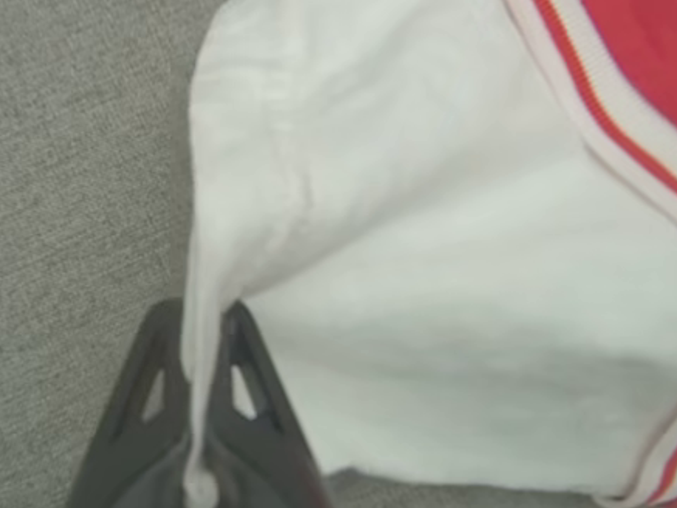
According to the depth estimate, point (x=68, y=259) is 0.171 m from the camera.
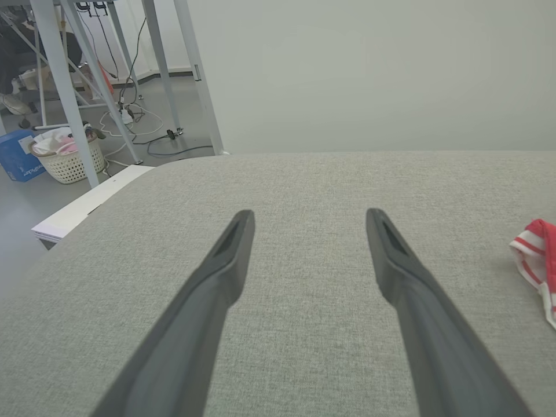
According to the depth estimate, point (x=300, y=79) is 0.581 m from the camera.
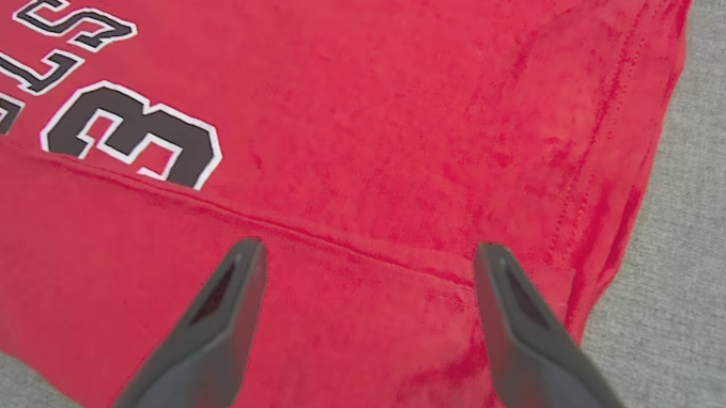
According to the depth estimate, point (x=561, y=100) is 0.195 m from the camera.
